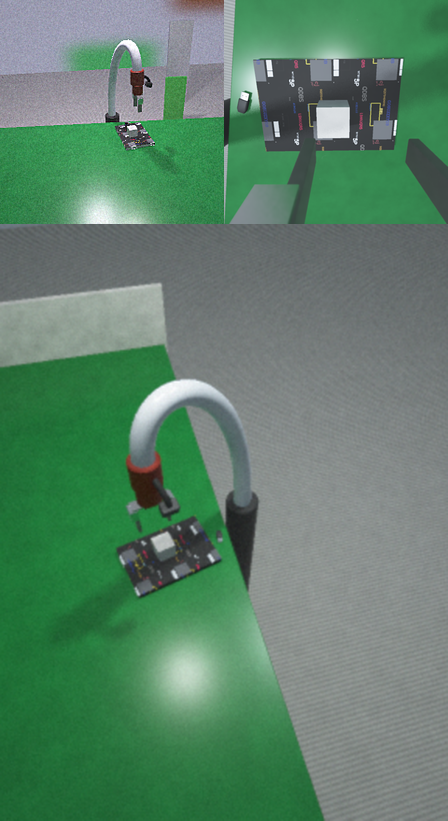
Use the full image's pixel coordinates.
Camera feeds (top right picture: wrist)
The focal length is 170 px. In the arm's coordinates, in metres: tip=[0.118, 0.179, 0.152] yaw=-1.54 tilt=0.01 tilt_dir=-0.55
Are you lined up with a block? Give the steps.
Block: at (333, 119)
Spot straight below the gripper: (345, 99)
Error right in the image ≈ -0.020 m
Error up in the image ≈ -0.017 m
Image right, in the arm's axes = (cos(yaw), sin(yaw)) = (cos(-1.54), sin(-1.54)) = (0.031, -1.000)
Image up, in the arm's axes = (-sin(yaw), cos(yaw)) = (1.000, 0.031)
Move = error right × image right + error up × image up = -0.020 × (0.031, -1.000) + (-0.017) × (1.000, 0.031) = (-0.018, 0.019) m
Goal = tip + move = (0.118, 0.179) + (-0.018, 0.019) = (0.100, 0.198) m
Length of the move = √((-0.018)² + 0.019²) = 0.026 m
Lined up (within 0.02 m)? 0.026 ≥ 0.02, so no
